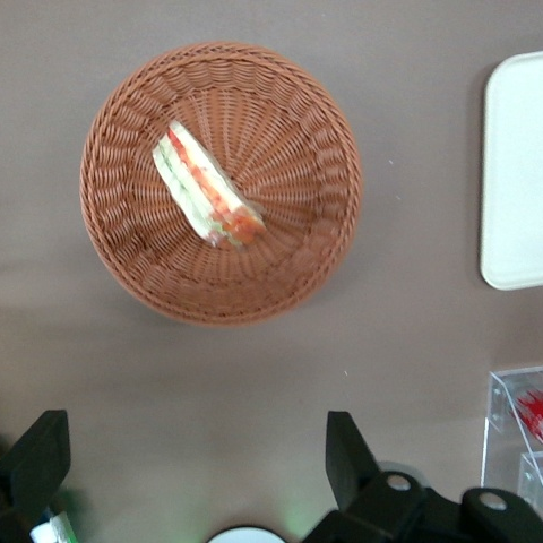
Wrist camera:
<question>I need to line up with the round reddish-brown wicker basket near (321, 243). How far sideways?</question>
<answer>Right: 11 cm</answer>
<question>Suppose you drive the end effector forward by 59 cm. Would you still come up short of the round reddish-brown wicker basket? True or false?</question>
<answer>False</answer>
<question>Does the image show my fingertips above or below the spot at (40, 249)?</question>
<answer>Below</answer>
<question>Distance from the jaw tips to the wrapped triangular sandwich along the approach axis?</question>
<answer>26 cm</answer>
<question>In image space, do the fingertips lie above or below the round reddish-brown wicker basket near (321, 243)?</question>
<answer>Below</answer>
